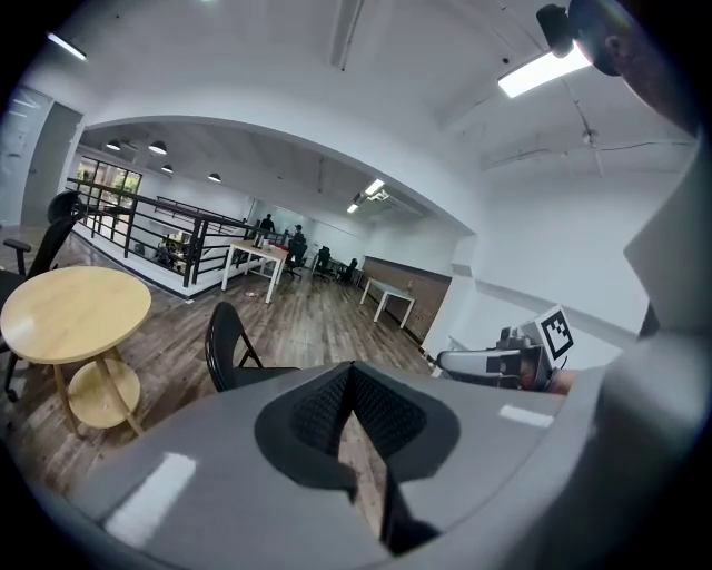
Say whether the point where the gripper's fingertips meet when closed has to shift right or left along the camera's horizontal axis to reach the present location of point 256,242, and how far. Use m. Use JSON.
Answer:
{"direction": "left", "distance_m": 1.397}

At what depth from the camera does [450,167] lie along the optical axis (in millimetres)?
1891

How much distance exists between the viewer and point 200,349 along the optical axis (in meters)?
1.048

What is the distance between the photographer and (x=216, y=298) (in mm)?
1857

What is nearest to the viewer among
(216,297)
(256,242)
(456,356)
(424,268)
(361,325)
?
(456,356)

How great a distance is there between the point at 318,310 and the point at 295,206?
4.168 m

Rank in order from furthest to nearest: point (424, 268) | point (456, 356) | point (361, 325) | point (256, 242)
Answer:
1. point (424, 268)
2. point (361, 325)
3. point (256, 242)
4. point (456, 356)

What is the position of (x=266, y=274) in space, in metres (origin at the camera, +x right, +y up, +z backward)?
(-1.979, 0.169, -3.688)

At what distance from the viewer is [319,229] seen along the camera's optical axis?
18.611 ft

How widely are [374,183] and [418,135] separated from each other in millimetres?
1804

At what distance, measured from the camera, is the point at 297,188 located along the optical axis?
5.297 m

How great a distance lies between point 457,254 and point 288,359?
2760mm

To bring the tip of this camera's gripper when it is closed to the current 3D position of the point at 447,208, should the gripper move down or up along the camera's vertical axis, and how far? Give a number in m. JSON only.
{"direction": "up", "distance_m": 1.039}

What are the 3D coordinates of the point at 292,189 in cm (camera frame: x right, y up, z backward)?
(-206.2, 321.4, -527.5)

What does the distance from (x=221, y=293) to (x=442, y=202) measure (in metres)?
3.282

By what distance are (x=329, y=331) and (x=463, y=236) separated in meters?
2.579

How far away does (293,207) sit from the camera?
17.681 feet

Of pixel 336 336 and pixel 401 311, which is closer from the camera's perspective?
pixel 336 336

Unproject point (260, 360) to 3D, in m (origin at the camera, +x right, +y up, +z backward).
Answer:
(-0.787, -0.687, -1.289)

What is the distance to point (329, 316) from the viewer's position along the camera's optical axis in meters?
2.867

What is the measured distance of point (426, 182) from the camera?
6.093 ft

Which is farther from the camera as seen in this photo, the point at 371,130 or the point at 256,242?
the point at 256,242

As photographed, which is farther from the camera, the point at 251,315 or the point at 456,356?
the point at 251,315

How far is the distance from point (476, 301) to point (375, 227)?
4704mm

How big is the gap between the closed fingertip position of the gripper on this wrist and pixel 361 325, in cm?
301.8

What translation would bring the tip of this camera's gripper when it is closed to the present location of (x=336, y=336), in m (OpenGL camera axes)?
(-0.212, -0.715, -2.158)

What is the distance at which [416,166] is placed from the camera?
1.796 m
